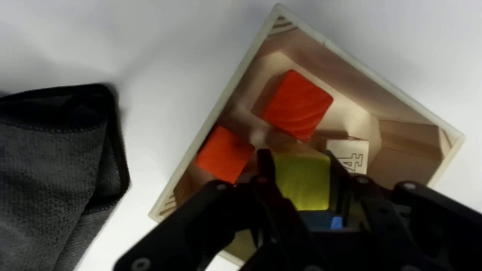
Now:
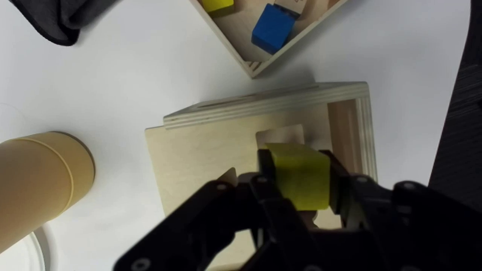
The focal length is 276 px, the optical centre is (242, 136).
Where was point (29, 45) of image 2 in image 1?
out of view
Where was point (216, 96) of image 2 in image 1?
out of view
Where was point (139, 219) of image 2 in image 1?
out of view
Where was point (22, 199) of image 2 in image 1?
out of view
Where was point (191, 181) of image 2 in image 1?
out of view
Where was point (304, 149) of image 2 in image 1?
moved
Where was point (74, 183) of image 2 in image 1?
out of view
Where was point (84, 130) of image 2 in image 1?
out of view
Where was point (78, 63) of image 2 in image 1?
out of view
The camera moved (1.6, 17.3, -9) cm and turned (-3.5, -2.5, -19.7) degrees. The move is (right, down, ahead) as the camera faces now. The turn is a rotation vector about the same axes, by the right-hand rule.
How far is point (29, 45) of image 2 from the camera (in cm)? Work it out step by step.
Match in image 1: out of view, so can't triangulate
Depth by eye ~ 31.3 cm
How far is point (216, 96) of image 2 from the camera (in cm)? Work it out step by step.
Match in image 1: out of view, so can't triangulate
Depth by eye ~ 32.4 cm
